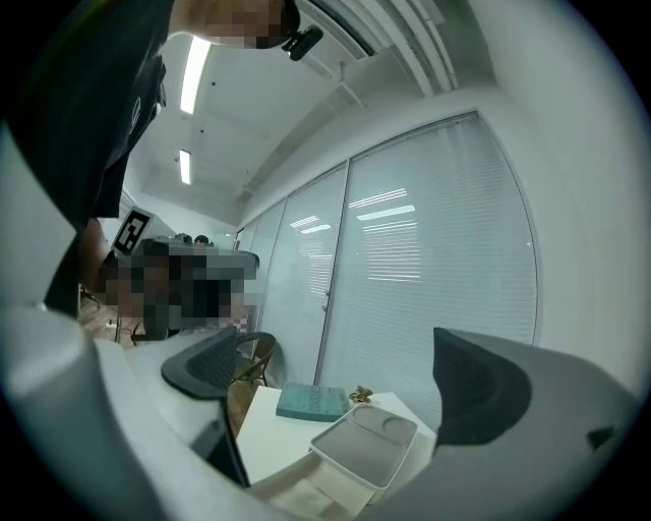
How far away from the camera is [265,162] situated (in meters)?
2.816

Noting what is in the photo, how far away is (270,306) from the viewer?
1.617 metres

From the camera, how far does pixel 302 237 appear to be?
1.494 meters

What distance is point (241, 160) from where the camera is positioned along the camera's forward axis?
278.0cm

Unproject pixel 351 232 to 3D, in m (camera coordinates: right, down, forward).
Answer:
(0.179, -0.169, 1.056)

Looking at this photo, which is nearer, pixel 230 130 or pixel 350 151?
pixel 350 151

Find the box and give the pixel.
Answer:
(306, 498)

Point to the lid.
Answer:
(366, 447)

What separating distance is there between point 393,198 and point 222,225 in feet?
16.978

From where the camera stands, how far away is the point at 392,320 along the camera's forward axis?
2.300 feet

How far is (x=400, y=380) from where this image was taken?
0.567 meters

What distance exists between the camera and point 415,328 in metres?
0.612

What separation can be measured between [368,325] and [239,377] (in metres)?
1.063

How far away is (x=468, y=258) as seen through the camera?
0.520 m

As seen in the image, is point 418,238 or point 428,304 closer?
point 428,304

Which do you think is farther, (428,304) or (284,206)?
(284,206)

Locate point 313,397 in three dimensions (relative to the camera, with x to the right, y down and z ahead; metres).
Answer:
(-0.043, 0.503, 0.433)

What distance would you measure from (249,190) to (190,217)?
2.040 meters

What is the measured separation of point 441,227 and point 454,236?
0.251 ft
